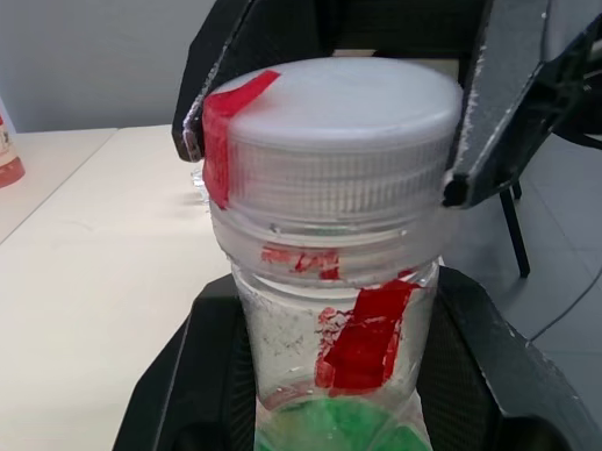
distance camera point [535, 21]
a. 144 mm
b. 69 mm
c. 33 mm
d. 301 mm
b. 69 mm
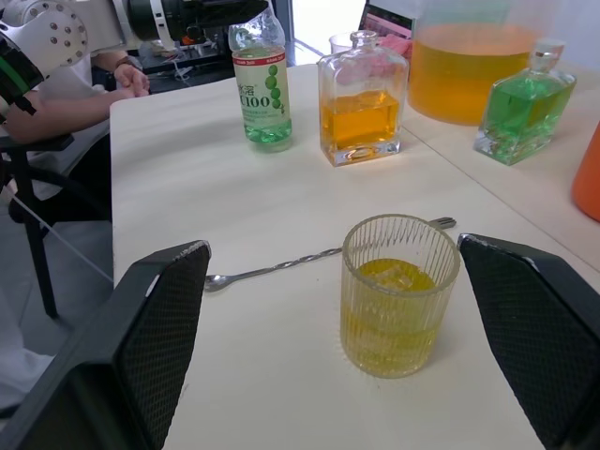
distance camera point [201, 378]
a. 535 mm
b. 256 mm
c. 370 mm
b. 256 mm
